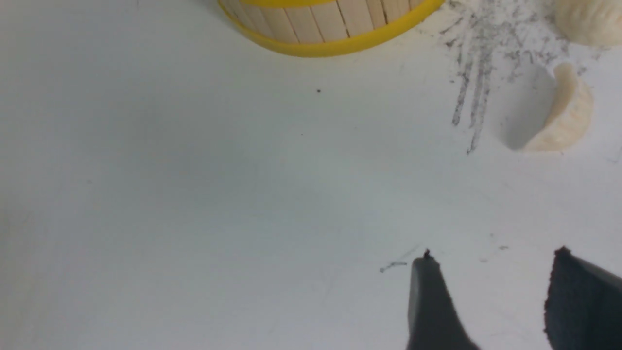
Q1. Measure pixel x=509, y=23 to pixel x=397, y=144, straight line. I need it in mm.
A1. 105 millimetres

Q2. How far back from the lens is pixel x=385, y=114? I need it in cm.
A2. 28.3 centimetres

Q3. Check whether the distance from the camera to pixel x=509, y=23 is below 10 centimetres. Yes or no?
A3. no

